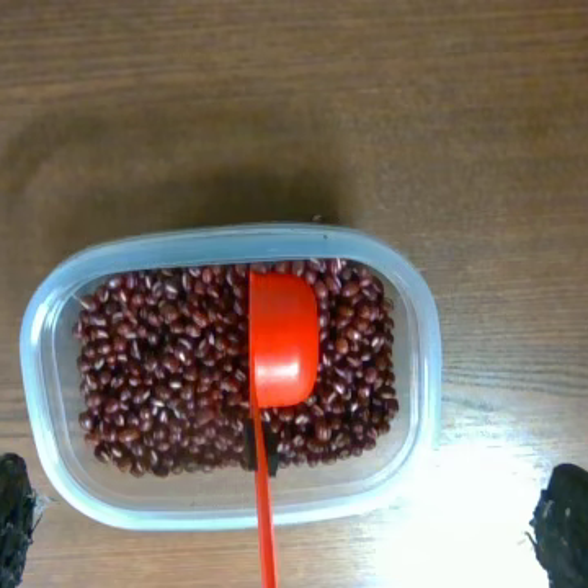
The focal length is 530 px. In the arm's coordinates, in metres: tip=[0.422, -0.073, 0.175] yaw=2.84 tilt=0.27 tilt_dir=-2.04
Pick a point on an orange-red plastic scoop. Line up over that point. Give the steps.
Orange-red plastic scoop: at (285, 311)
Spot straight below the gripper: (281, 337)
Offset right in the picture ≈ 0.001 m
Offset up in the picture ≈ 0.009 m
Picture right, in the arm's axes = (cos(yaw), sin(yaw)) = (cos(2.84), sin(2.84)) = (-0.955, 0.297)
Picture up, in the arm's axes = (-sin(yaw), cos(yaw)) = (-0.297, -0.955)
Move = offset right × picture right + offset up × picture up = 0.001 × (-0.955, 0.297) + 0.009 × (-0.297, -0.955) = (-0.004, -0.008) m
Goal = tip + move = (0.422, -0.073) + (-0.004, -0.008) = (0.418, -0.081) m
Distance to move = √((-0.004)² + (-0.008)²) = 0.009 m
Already lined up (within 0.02 m)? 0.009 < 0.02, so yes
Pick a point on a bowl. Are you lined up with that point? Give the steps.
Bowl: at (201, 500)
Spot straight below the gripper: (281, 337)
Offset right in the picture ≈ -0.034 m
Offset up in the picture ≈ -0.072 m
Picture right, in the arm's axes = (cos(yaw), sin(yaw)) = (cos(2.84), sin(2.84)) = (-0.955, 0.297)
Picture up, in the arm's axes = (-sin(yaw), cos(yaw)) = (-0.297, -0.955)
Move = offset right × picture right + offset up × picture up = -0.034 × (-0.955, 0.297) + (-0.072) × (-0.297, -0.955) = (0.054, 0.059) m
Goal = tip + move = (0.422, -0.073) + (0.054, 0.059) = (0.476, -0.014) m
Distance to move = √(0.054² + 0.059²) = 0.080 m
Lined up (within 0.02 m)? 0.080 ≥ 0.02, so no
